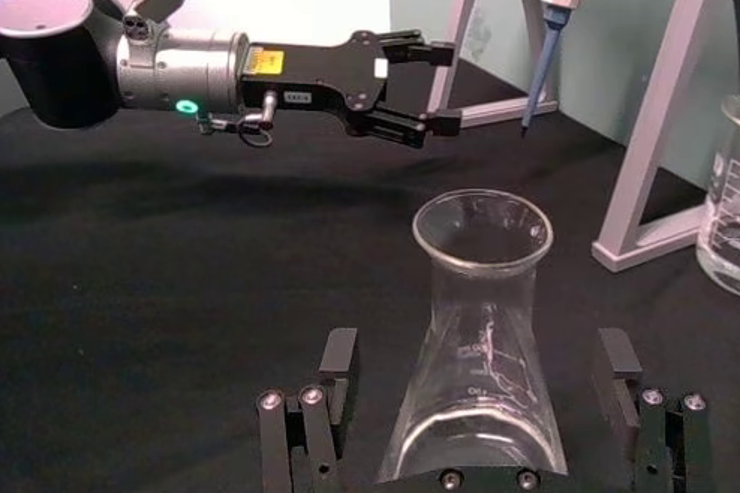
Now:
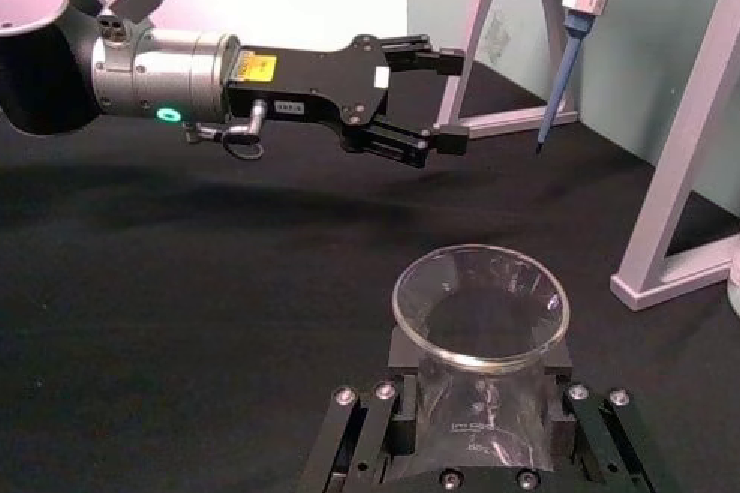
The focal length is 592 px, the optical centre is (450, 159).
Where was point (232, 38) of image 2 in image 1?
[243, 35]
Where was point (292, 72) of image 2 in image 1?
[299, 65]
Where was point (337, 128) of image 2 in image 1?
[342, 114]
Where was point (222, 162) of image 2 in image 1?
[226, 155]
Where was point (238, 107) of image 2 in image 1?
[250, 98]
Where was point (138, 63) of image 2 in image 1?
[159, 59]
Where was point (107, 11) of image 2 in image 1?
[132, 12]
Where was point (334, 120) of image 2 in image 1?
[339, 107]
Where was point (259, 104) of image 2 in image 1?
[271, 94]
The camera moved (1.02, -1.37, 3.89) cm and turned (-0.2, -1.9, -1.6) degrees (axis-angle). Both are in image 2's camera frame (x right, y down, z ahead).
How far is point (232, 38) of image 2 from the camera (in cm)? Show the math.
Same point in image 1: (243, 35)
Lens distortion: small
Without the rotation = (243, 35) rotated by (0.2, 1.9, 1.6) degrees = (268, 29)
Disparity in x = 268 - 232 = 36 px
Pixels from centre = 268 - 450 = -182 px
Depth = (focal length · move right - pixels from centre · move ahead) / disparity = (592 · 1.02 - (-182) · 3.89) / 36 = (603.84 - (-707.98)) / 36 = 1311.82 / 36 = 36.4 cm
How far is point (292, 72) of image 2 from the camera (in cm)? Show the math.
Same point in image 1: (299, 65)
Lens distortion: small
Without the rotation = (299, 65) rotated by (0.2, 1.9, 1.6) degrees = (322, 60)
Disparity in x = 322 - 292 = 30 px
Pixels from centre = 322 - 450 = -128 px
Depth = (focal length · move right - pixels from centre · move ahead) / disparity = (592 · 1.02 - (-128) · 3.89) / 30 = (603.84 - (-497.92)) / 30 = 1101.76 / 30 = 36.7 cm
